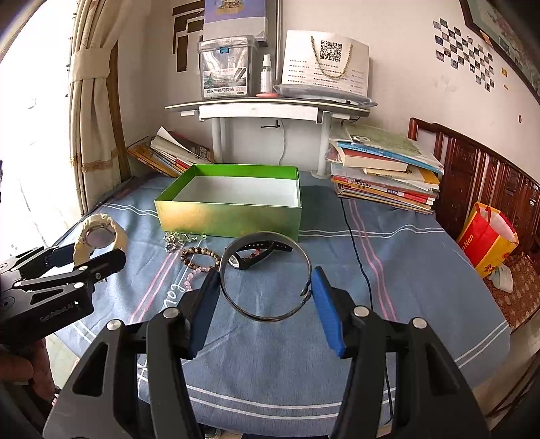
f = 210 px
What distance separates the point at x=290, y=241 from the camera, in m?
About 0.147 m
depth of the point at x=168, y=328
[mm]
About 60 mm
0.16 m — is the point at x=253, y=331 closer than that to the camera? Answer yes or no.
No
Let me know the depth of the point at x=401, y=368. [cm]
About 4.6 cm
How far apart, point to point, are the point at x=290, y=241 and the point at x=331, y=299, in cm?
About 7.0 cm
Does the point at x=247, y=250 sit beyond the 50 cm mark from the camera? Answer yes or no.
No
